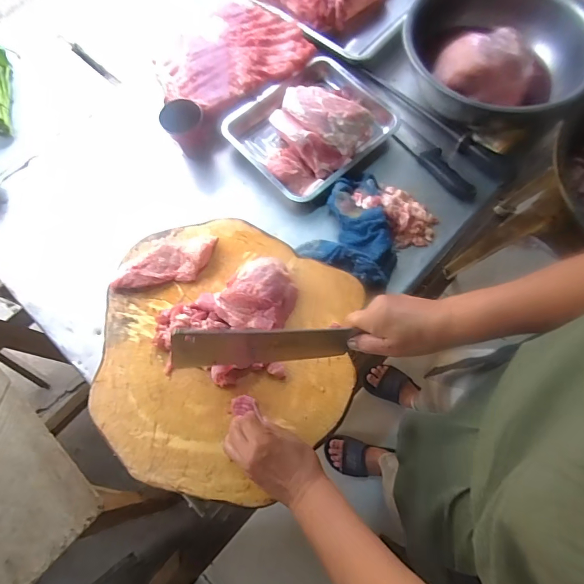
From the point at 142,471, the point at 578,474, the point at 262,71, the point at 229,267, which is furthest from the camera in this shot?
the point at 262,71

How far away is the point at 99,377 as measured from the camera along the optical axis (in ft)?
1.84

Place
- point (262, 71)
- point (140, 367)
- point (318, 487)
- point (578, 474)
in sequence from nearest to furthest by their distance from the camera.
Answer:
point (578, 474) → point (318, 487) → point (140, 367) → point (262, 71)

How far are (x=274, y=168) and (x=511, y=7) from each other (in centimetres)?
62.4

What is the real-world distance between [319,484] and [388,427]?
88.3 centimetres

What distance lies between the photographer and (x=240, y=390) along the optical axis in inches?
21.59

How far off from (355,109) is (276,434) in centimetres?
59.3

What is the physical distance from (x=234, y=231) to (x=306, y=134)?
0.25 meters

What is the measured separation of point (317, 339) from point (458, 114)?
60.2 cm

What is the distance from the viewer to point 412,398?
46.14 inches

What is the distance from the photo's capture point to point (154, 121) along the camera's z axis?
837 mm

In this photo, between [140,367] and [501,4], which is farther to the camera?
[501,4]

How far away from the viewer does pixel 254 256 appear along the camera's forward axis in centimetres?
63.0

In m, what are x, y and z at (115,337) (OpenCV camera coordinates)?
(-0.266, 0.069, 0.579)

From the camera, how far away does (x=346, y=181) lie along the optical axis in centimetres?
75.8

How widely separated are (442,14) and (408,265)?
55.9cm

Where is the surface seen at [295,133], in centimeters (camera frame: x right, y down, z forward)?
(0.6, -30.4, 74.5)

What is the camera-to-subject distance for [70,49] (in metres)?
2.10

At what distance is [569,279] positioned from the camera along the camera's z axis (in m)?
0.38

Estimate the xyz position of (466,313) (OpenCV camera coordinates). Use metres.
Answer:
(0.186, 0.023, 0.415)

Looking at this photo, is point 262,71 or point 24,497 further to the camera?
point 262,71

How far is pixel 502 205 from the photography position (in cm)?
148.9
